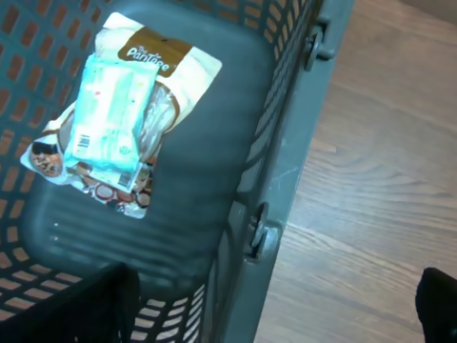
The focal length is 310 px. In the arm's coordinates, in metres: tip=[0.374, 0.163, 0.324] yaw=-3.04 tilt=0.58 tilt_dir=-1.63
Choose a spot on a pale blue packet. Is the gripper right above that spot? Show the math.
Pale blue packet: at (111, 113)
Where the gripper would land: (259, 253)
Gap right in the picture ≈ -0.156 m
Gap up in the picture ≈ 0.124 m
Picture right, in the arm's axes = (cos(yaw), sin(yaw)) = (cos(-3.04), sin(-3.04)) = (-0.995, -0.101)
Picture up, in the arm's axes = (-sin(yaw), cos(yaw)) = (0.101, -0.995)
Move = gap right × picture right + gap up × picture up = -0.156 × (-0.995, -0.101) + 0.124 × (0.101, -0.995) = (0.168, -0.108) m
Goal = tip + move = (0.374, 0.163) + (0.168, -0.108) = (0.542, 0.055) m
Distance to move = √(0.168² + (-0.108)²) = 0.200 m
Lined up (within 0.02 m)? 0.200 ≥ 0.02, so no
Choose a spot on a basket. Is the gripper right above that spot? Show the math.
Basket: at (283, 143)
Where the gripper would land: (259, 253)
Gap right in the picture ≈ 0.011 m
Gap up in the picture ≈ 0.056 m
Picture right, in the arm's axes = (cos(yaw), sin(yaw)) = (cos(-3.04), sin(-3.04)) = (-0.995, -0.101)
Picture up, in the arm's axes = (-sin(yaw), cos(yaw)) = (0.101, -0.995)
Move = gap right × picture right + gap up × picture up = 0.011 × (-0.995, -0.101) + 0.056 × (0.101, -0.995) = (-0.005, -0.057) m
Goal = tip + move = (0.374, 0.163) + (-0.005, -0.057) = (0.369, 0.106) m
Distance to move = √((-0.005)² + (-0.057)²) = 0.057 m
Lined up (within 0.02 m)? 0.057 ≥ 0.02, so no
